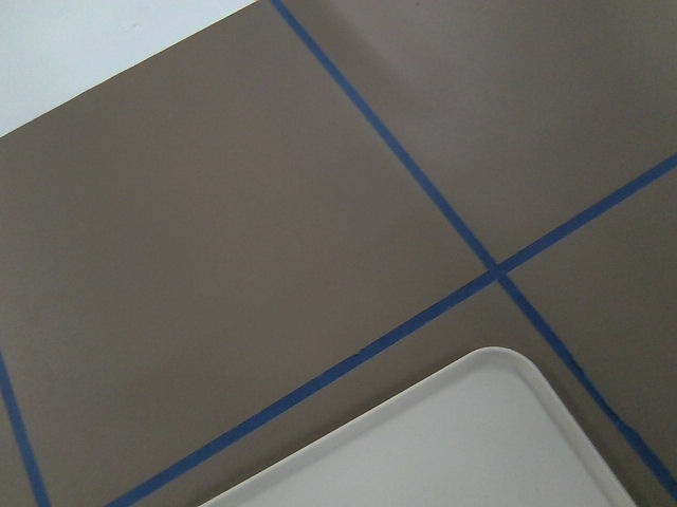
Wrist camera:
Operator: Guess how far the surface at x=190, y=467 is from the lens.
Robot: Its depth is about 14.7 inches.
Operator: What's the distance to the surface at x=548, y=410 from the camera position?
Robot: Close to 14.1 inches.
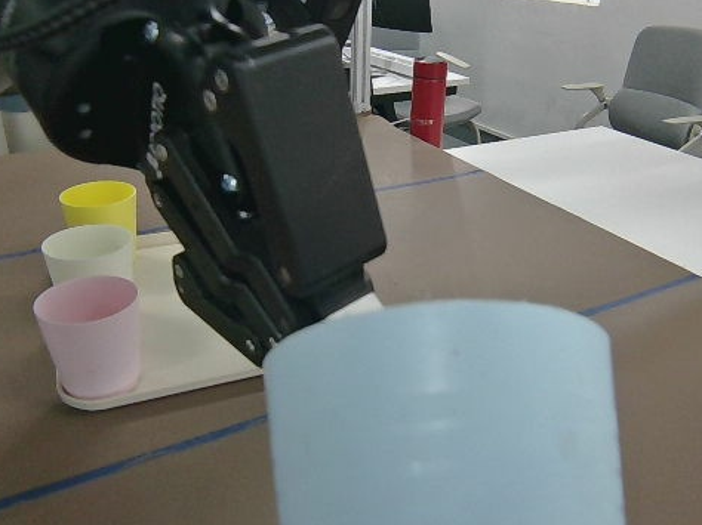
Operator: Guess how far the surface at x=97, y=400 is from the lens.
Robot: Its depth is about 21.8 inches.
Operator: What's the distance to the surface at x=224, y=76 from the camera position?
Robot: Close to 7.0 inches.
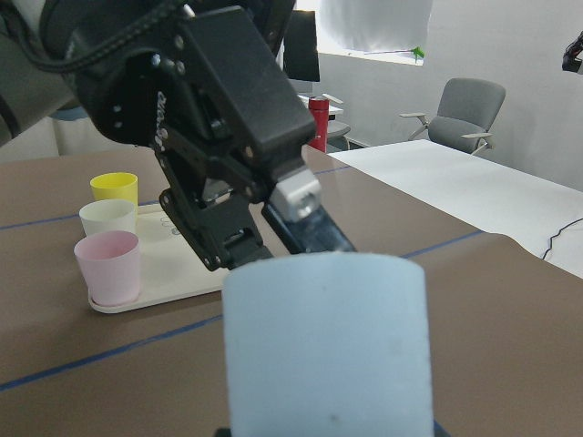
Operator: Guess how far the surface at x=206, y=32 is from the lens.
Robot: Its depth is about 7.4 inches.
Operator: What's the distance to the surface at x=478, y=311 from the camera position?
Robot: Close to 22.5 inches.
